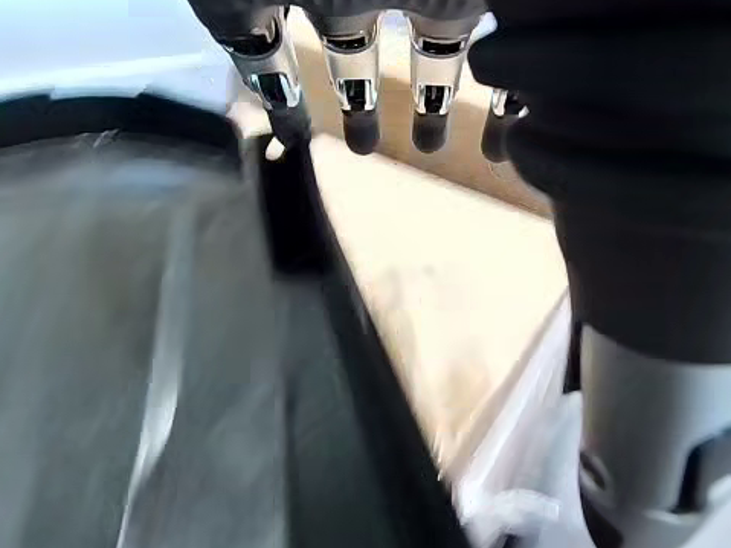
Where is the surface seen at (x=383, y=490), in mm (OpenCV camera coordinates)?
(5, 61, 135)

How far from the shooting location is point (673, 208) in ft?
0.147

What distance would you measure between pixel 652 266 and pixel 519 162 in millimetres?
20

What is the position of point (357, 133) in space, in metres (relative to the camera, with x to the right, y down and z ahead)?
(-0.003, -0.055, 0.184)

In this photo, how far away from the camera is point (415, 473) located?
0.130m

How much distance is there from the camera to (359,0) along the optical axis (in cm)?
8.3

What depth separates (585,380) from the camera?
6.9cm

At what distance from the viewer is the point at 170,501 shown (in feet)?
0.505

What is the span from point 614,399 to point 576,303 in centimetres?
1.4

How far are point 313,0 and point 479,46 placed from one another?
0.040m

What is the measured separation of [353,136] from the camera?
0.611ft

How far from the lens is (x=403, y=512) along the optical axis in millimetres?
127

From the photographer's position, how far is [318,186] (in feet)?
0.678

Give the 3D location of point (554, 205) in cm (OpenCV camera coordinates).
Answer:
(2.4, -0.9, 6.0)

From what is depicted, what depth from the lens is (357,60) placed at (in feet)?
0.513

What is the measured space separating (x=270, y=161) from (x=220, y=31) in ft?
0.309

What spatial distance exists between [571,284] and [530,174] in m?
0.016
